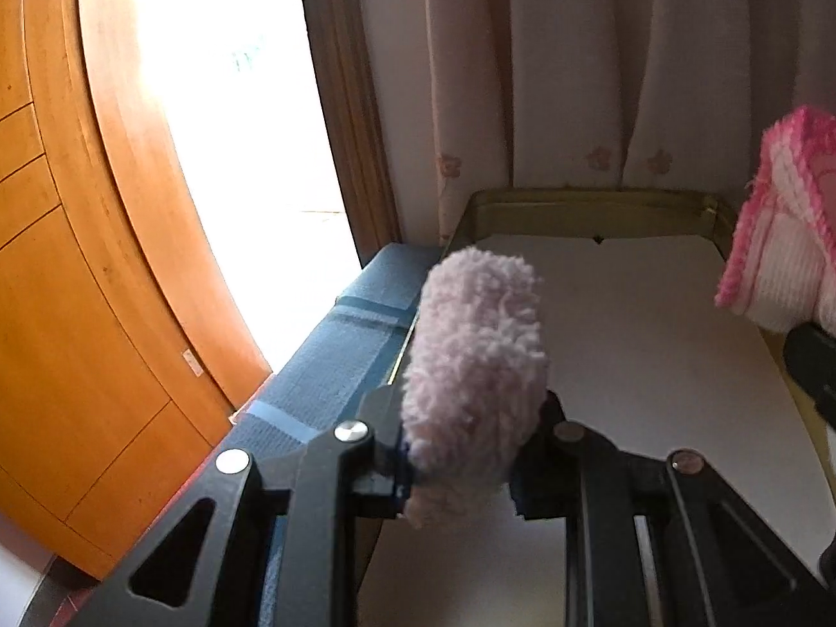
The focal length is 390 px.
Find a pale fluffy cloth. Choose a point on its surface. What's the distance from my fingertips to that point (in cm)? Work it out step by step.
Where the fingertips would meet: at (460, 360), depth ≈ 13.1 cm
Pale fluffy cloth: at (476, 371), depth ≈ 7.1 cm
Forward = object depth - fingertip depth = 7.1 - 13.1 = -6.0 cm
Right of the fingertips ≈ 0.3 cm
Down from the fingertips ≈ -1.4 cm
Straight-line distance = sqrt(forward^2 + right^2 + down^2) = sqrt((-6.0)^2 + 0.3^2 + (-1.4)^2) = 6.2 cm
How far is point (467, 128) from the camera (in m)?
0.249
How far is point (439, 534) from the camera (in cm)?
12.1
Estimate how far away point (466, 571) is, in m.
0.107
